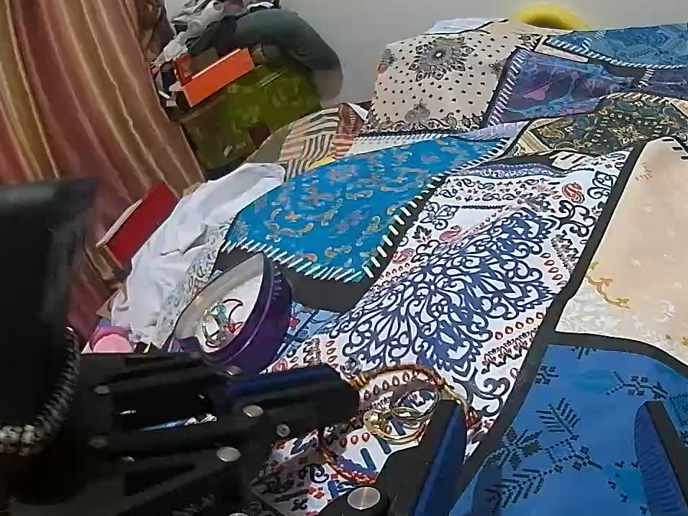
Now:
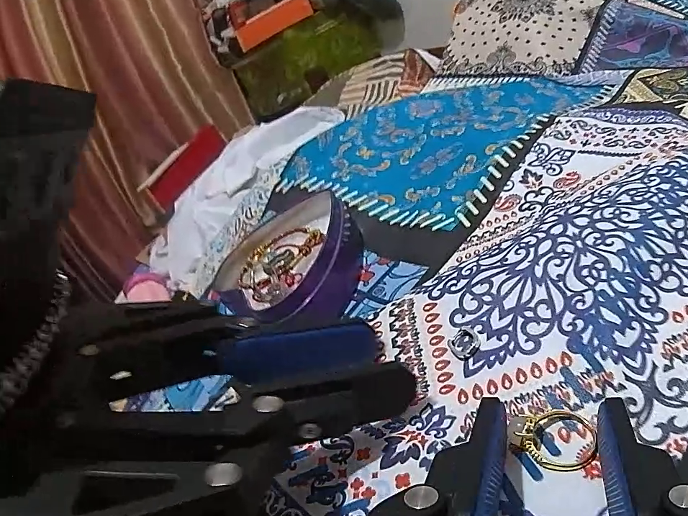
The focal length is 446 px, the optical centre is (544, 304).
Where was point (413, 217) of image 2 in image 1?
[330, 272]
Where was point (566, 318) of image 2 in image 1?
[417, 342]
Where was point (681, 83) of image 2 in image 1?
[567, 131]
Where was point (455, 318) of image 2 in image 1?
[346, 350]
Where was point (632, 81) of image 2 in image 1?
[525, 133]
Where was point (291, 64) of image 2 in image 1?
[235, 118]
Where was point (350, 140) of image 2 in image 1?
[281, 206]
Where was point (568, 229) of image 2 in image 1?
[426, 277]
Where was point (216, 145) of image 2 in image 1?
[167, 201]
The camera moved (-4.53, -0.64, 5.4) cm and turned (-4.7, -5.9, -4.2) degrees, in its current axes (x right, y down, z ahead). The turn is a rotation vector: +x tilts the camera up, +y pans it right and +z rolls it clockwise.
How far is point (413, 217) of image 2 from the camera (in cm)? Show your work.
Same point in image 1: (330, 272)
Lens distortion: too large to triangulate
Estimated depth ≈ 27.5 cm
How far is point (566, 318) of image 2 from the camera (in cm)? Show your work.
Same point in image 1: (417, 342)
Lens distortion: small
Without the rotation = (417, 342) rotated by (4.7, 5.9, 4.2) degrees = (465, 297)
Parallax in x = 465 - 566 = -101 px
Pixels from centre = 465 - 544 = -79 px
Depth = (focal length * move right - pixels from centre * move ahead) / parallax = (446 * (-4.53) - (-79) * 5.4) / (-101) = (-2020.38 - (-426.6)) / (-101) = -1593.78 / (-101) = 15.8 cm
